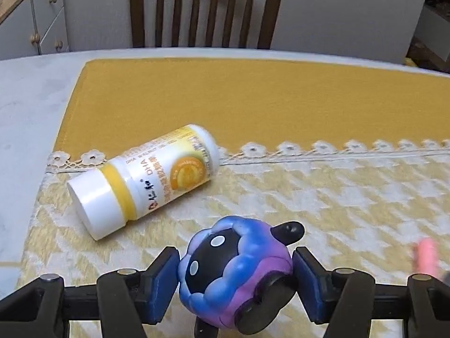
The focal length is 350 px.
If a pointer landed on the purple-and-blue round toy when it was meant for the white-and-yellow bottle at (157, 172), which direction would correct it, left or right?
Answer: left
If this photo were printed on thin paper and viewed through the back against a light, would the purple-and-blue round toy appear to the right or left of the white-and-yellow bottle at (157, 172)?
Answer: left
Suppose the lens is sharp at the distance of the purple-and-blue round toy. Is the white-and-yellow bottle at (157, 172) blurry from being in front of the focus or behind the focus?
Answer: behind the focus
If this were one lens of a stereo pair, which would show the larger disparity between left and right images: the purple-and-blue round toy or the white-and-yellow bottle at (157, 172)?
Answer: the purple-and-blue round toy
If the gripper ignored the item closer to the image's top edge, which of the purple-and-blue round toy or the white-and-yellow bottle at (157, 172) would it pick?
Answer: the purple-and-blue round toy
